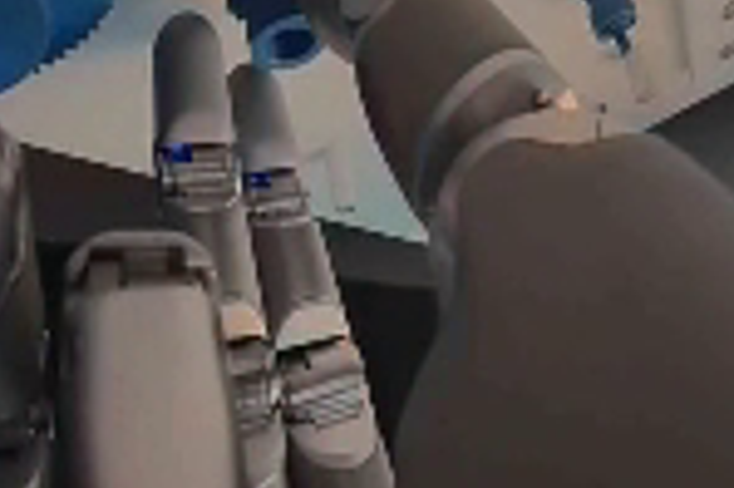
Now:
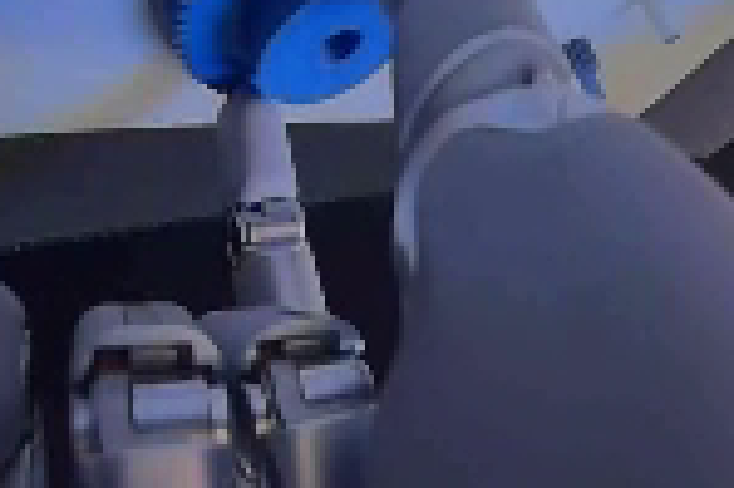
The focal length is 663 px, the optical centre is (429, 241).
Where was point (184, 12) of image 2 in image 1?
out of view
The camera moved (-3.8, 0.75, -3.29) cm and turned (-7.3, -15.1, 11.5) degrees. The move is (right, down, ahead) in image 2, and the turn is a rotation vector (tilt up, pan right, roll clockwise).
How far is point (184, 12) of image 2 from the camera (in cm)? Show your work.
Same point in image 1: out of view, so can't triangulate
Depth by eye ≈ 11.3 cm
